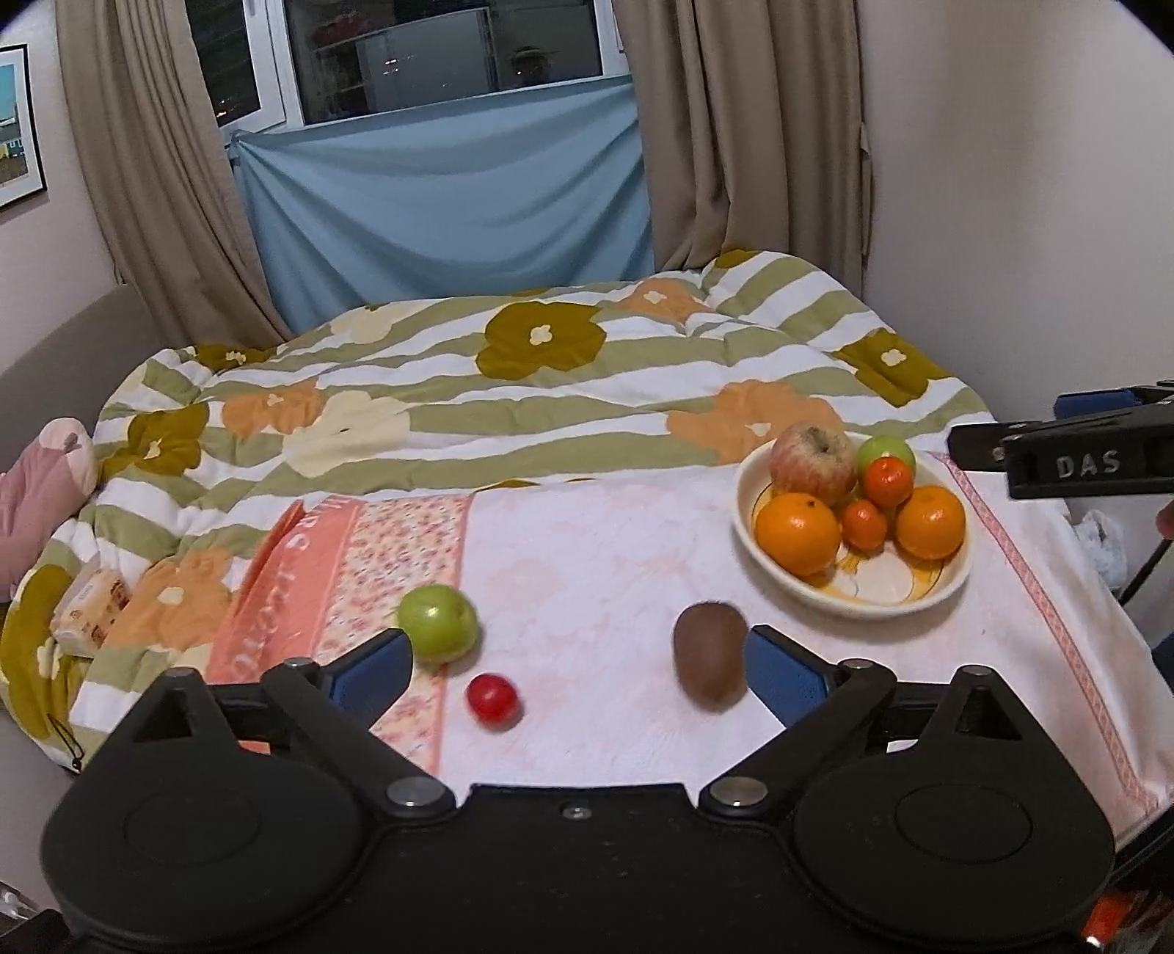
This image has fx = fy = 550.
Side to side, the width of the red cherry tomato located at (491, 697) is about 3 cm.
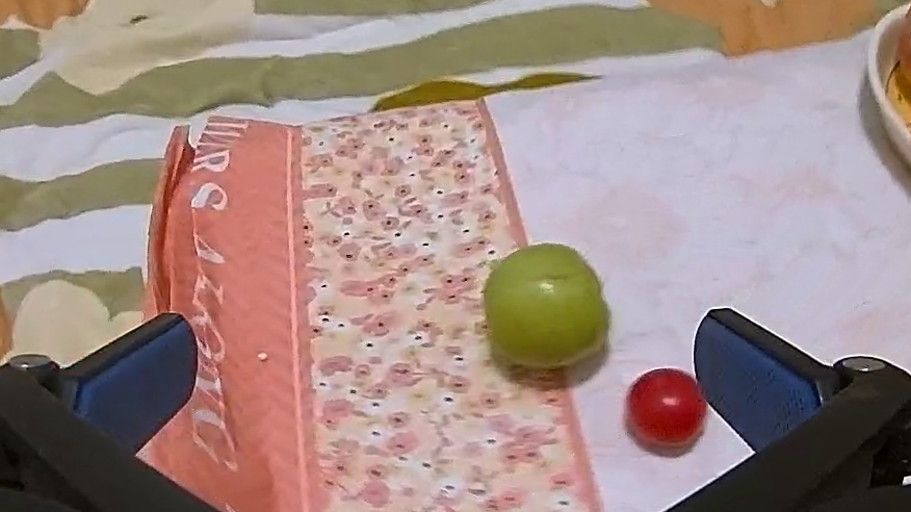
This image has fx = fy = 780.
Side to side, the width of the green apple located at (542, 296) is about 5 cm.
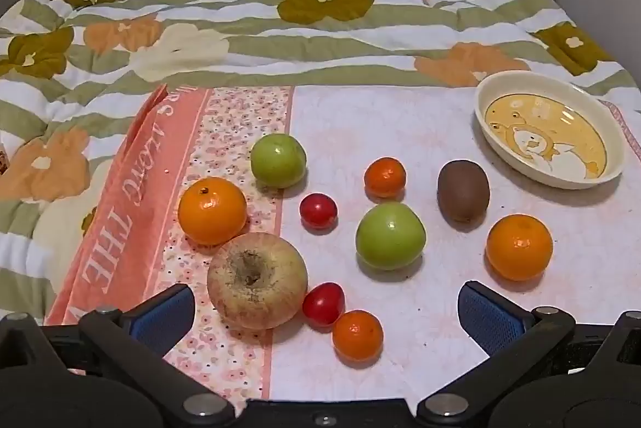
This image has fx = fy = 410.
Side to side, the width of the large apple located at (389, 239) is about 5 cm.
